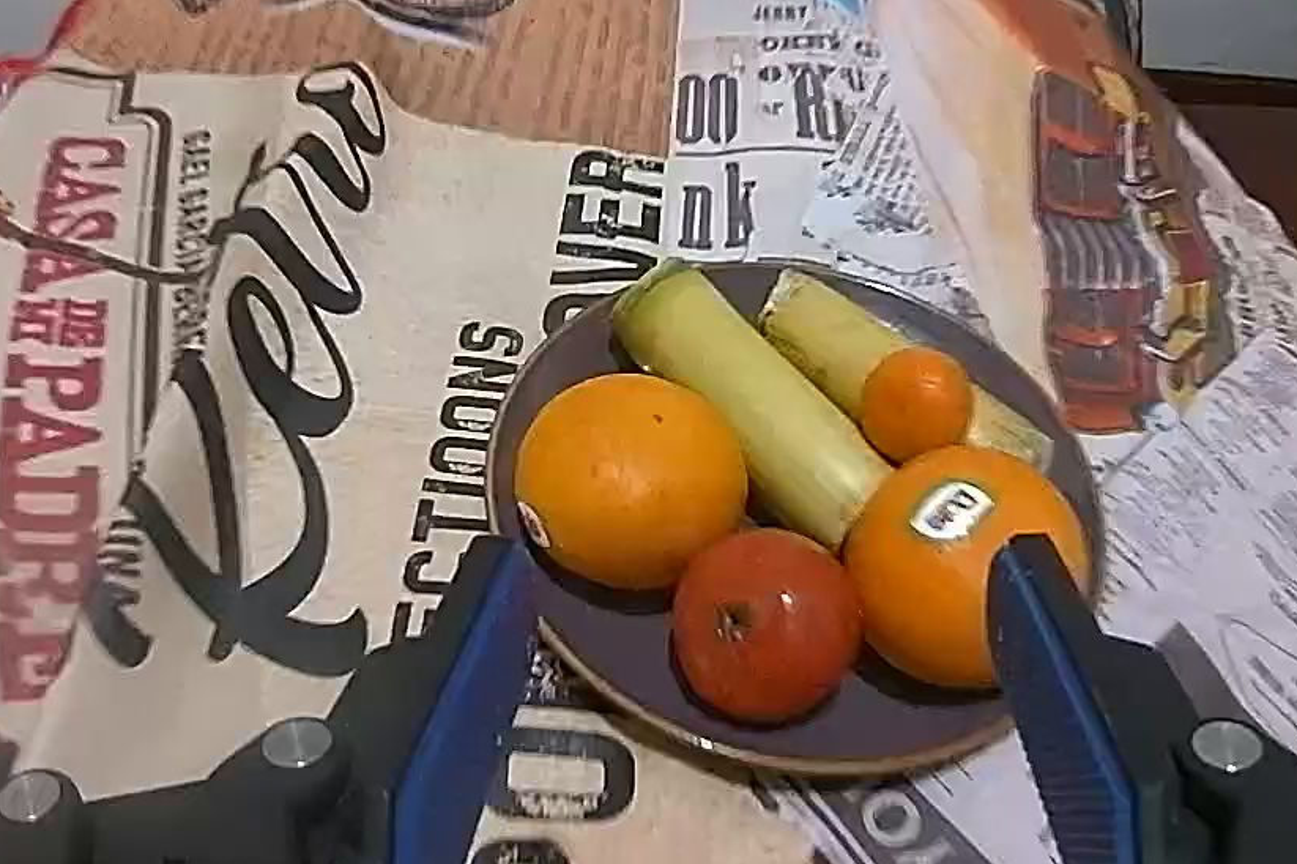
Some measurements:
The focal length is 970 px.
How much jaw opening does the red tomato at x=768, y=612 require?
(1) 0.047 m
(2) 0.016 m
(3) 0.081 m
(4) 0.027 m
1
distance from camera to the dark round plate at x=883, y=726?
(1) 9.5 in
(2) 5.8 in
1
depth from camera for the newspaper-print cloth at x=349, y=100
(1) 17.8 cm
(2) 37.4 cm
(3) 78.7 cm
2
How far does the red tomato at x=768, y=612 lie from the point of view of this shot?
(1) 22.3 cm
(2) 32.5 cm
1
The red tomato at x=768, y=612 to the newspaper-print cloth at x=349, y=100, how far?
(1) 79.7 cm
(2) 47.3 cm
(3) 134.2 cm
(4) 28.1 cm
4
